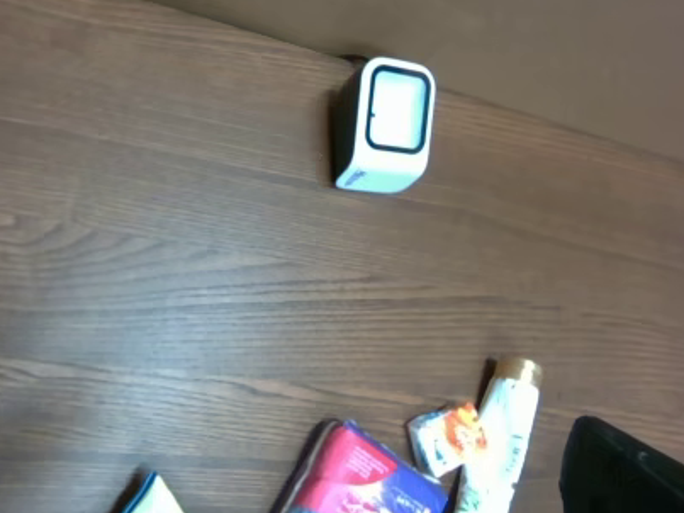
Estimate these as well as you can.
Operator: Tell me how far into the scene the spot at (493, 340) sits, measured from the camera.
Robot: 67.3 centimeters.
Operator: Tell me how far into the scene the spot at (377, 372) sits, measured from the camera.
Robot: 59.1 centimeters.
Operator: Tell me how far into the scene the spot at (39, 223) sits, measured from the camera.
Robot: 45.7 centimeters.
